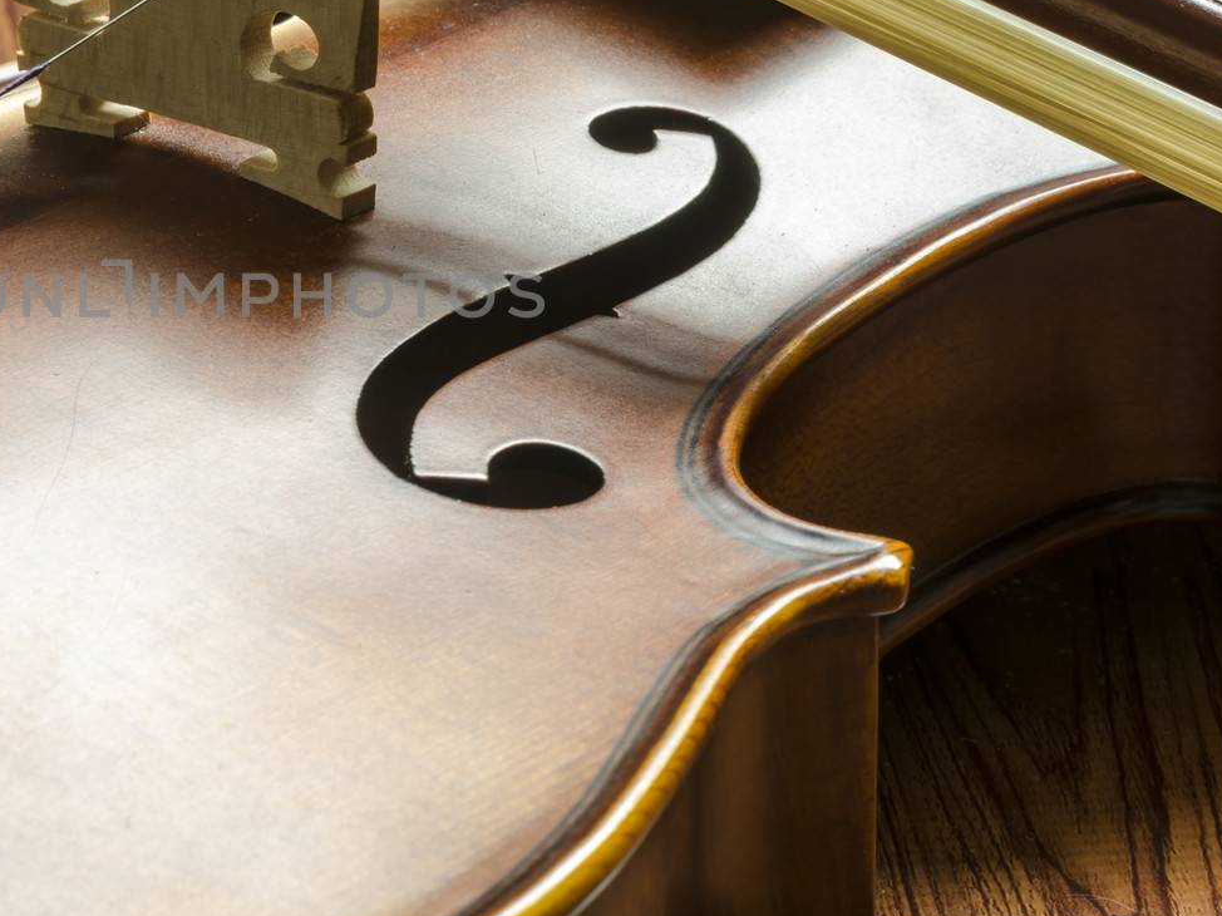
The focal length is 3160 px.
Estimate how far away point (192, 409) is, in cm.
27.1
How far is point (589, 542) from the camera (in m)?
0.26
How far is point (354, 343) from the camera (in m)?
0.28
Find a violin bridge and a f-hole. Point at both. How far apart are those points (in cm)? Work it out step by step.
Violin bridge: pixel (216, 20), depth ≈ 30.1 cm
F-hole: pixel (557, 314), depth ≈ 28.6 cm
Offset in the image plane ≈ 4.2 cm
Depth offset = 30.1 − 28.6 = 1.5 cm
Straight-line distance = √(offset in the image plane² + depth offset²) = √(4.2² + 1.5²) = 4.5 cm
